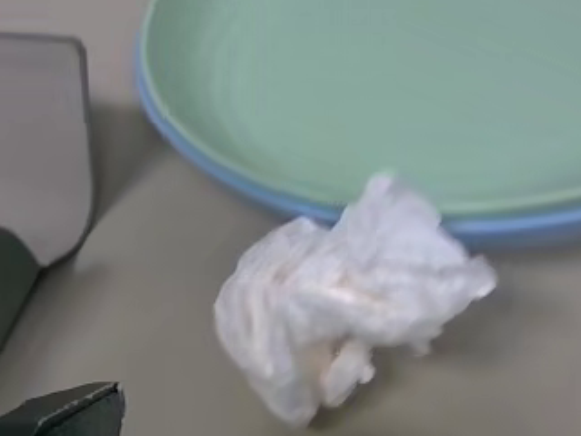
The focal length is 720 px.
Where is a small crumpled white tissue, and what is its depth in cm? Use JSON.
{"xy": [344, 299], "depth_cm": 14.0}
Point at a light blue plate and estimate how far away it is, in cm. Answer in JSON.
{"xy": [538, 227], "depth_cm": 14.5}
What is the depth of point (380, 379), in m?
0.162
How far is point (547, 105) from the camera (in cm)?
20.3
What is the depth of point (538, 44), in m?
0.219
